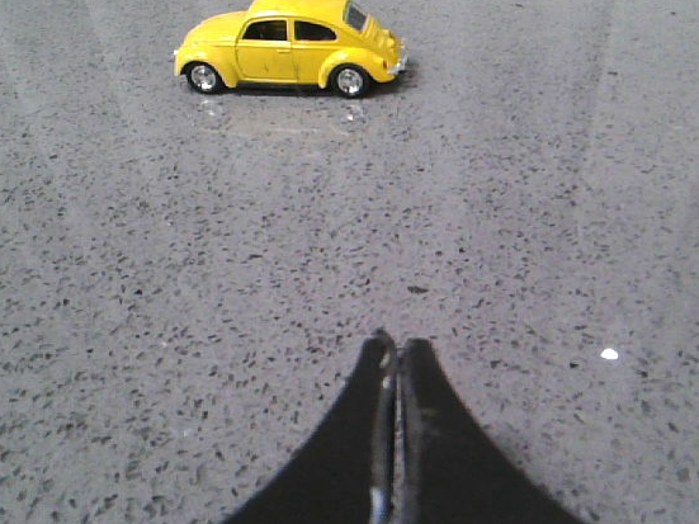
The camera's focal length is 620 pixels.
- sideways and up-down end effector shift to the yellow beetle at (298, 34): left by 42 mm, up by 47 mm
